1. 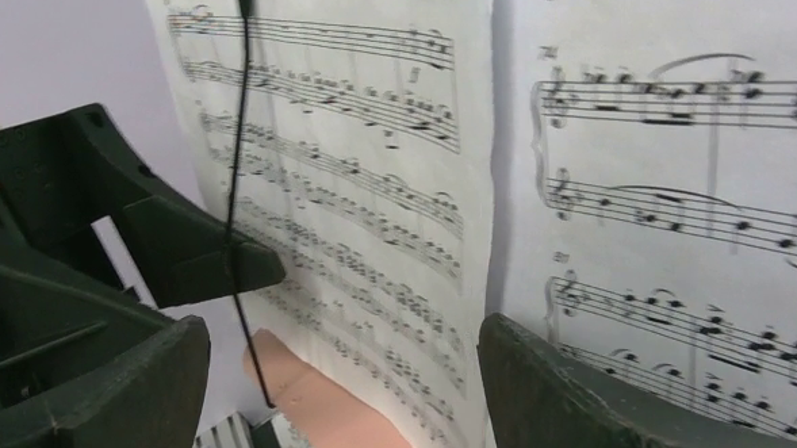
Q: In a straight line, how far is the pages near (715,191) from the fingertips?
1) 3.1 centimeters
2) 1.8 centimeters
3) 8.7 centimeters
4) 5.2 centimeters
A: 3)
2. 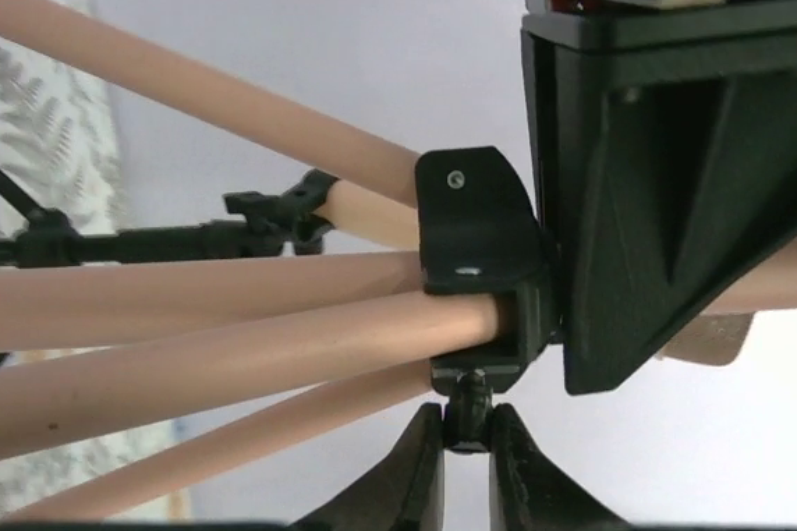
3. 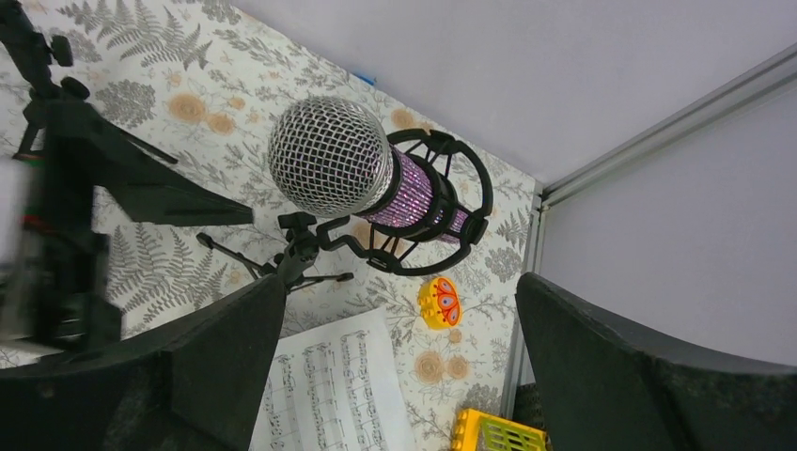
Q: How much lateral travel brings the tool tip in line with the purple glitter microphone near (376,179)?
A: left by 1.0 centimeters
